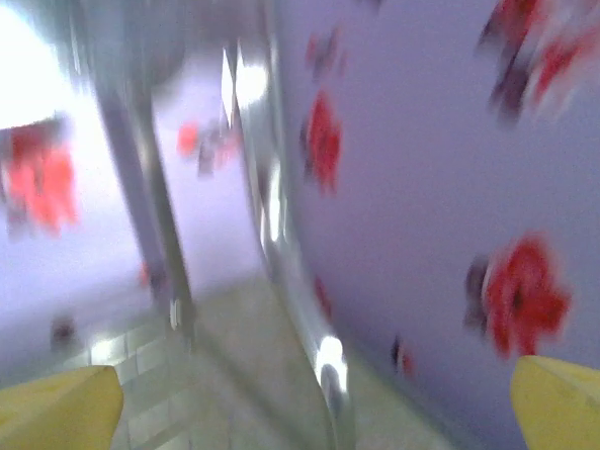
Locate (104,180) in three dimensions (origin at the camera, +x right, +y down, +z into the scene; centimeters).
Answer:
(-23.3, -5.3, 47.3)

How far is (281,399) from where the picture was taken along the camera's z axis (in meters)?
0.404

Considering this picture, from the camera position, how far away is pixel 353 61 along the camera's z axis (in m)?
0.397

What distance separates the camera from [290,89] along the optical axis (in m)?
0.503

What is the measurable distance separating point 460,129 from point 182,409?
0.376 m

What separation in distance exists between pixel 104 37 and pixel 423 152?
35.7 centimetres

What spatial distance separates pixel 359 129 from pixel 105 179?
304 millimetres

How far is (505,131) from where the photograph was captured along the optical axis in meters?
0.285

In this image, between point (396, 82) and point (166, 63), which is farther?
point (166, 63)

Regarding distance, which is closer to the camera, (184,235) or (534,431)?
(534,431)

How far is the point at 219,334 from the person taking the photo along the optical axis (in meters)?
0.500

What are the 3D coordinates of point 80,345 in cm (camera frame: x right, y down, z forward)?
(-27.8, 15.3, 49.9)

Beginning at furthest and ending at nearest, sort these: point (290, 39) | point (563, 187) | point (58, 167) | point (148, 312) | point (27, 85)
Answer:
point (148, 312)
point (290, 39)
point (58, 167)
point (27, 85)
point (563, 187)

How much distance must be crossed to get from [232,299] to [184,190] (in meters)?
0.167

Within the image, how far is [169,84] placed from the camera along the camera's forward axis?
0.475 m

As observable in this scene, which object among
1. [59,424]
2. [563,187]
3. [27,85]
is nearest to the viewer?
[59,424]

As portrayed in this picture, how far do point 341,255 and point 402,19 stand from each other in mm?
289

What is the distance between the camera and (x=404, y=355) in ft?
1.532

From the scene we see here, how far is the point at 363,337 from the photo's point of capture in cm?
53.2

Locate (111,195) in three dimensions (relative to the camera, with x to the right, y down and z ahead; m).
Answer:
(-0.230, -0.036, 0.483)

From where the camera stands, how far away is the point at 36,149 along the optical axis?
42.7cm

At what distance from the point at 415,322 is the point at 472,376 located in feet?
0.257

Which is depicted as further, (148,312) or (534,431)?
(148,312)
